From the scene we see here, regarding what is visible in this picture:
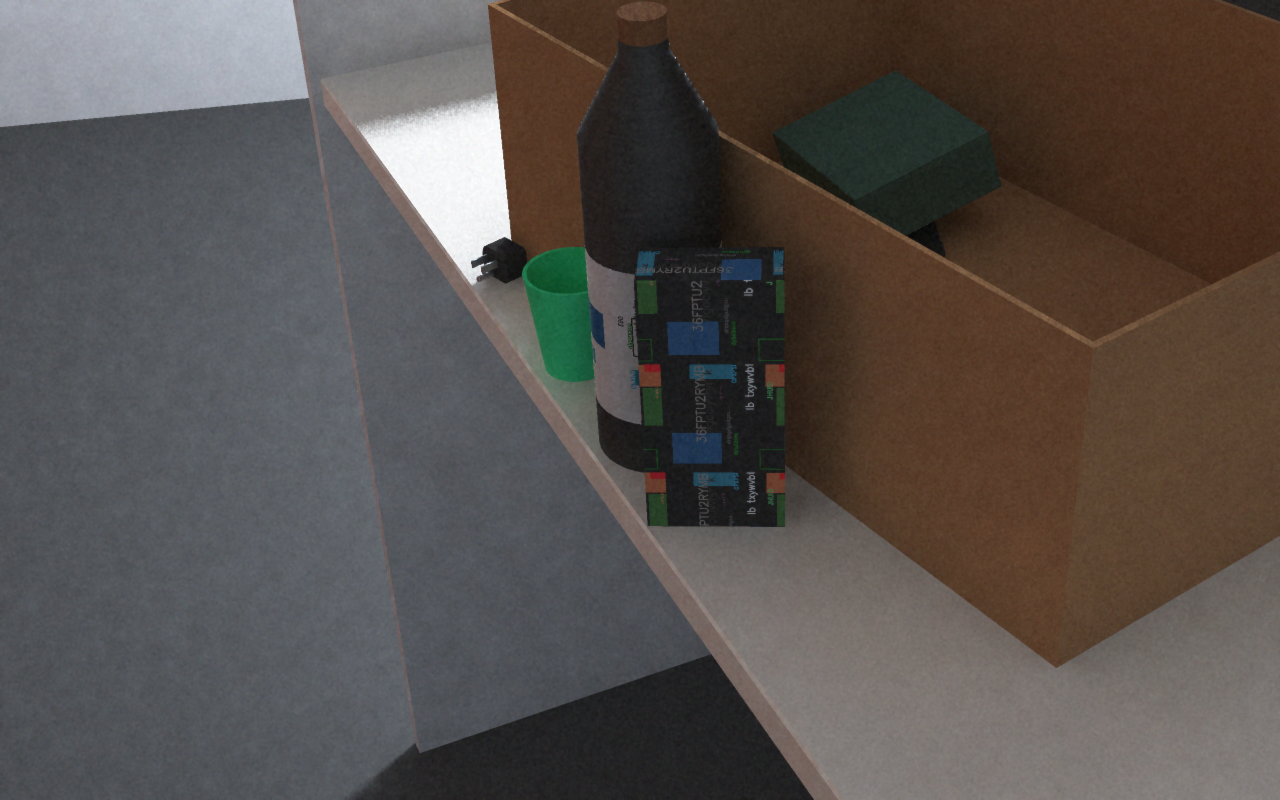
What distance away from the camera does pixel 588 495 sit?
2.180m

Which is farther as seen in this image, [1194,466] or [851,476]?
[851,476]

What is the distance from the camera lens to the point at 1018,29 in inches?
56.70

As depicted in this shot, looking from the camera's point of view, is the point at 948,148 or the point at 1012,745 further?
the point at 948,148

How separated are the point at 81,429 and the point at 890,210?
6.219 ft

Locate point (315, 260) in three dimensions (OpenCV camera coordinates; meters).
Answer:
(-0.605, -0.260, 3.343)

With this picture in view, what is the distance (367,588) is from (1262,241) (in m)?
1.555

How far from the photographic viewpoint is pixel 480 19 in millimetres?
1800

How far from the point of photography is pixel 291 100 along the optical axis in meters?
3.932

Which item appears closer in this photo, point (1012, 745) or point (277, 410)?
point (1012, 745)

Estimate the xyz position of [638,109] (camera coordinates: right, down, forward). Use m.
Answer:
(-0.001, -0.173, 1.070)

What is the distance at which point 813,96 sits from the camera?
5.098 feet

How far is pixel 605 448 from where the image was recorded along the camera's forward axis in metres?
1.223

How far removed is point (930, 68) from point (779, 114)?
137 mm

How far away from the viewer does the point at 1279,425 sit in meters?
1.058

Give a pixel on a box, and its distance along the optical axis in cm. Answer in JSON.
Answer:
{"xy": [712, 384], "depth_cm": 109.2}

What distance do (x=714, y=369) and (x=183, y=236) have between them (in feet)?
8.362

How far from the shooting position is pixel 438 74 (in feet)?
5.769
